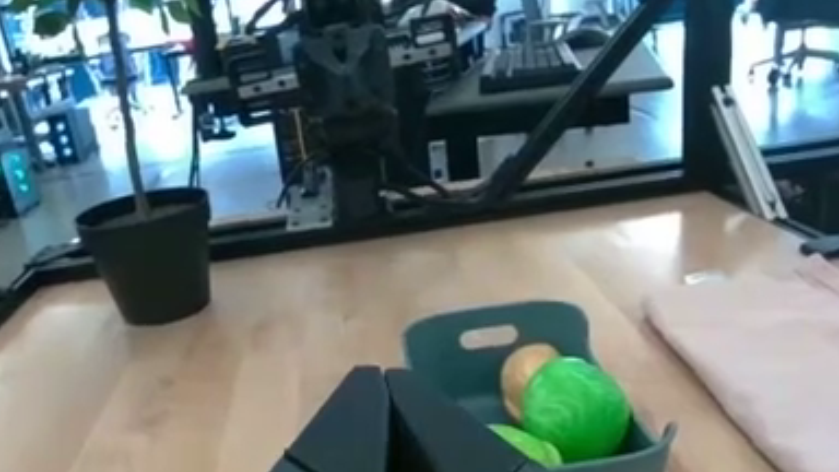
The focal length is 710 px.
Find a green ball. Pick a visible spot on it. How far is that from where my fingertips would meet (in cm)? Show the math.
Where the fingertips would meet: pixel (390, 405), depth ≈ 11.0 cm
Green ball: pixel (573, 396), depth ≈ 33.3 cm
Forward = object depth − fingertip depth = 33.3 − 11.0 = 22.3 cm
Right of the fingertips ≈ 10.7 cm
Down from the fingertips ≈ 3.5 cm
Straight-line distance = √(forward² + right² + down²) = √(22.3² + 10.7² + 3.5²) = 25.0 cm
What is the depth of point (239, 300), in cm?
65.6
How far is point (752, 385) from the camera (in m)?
0.380
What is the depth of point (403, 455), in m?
0.086
